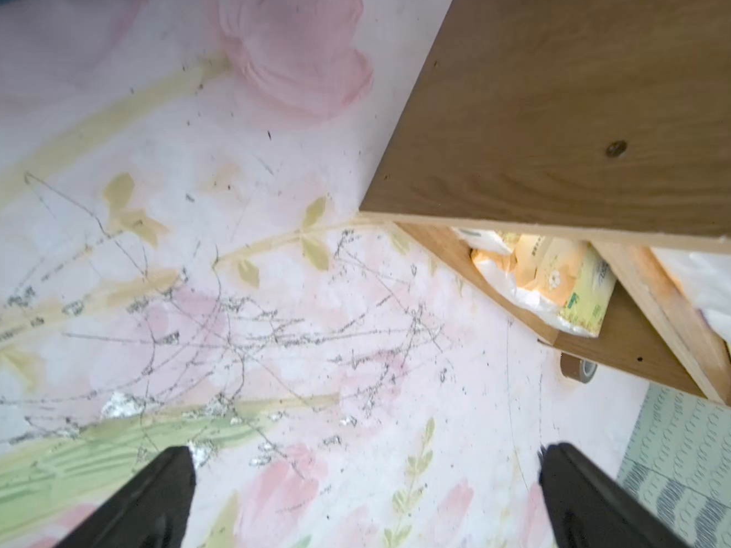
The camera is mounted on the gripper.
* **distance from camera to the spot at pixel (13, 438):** 18.8 cm
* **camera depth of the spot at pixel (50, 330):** 18.9 cm
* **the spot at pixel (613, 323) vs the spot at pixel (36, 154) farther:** the spot at pixel (613, 323)
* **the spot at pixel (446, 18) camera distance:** 29.9 cm
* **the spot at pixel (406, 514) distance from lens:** 36.9 cm
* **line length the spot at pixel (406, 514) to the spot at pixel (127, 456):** 26.1 cm
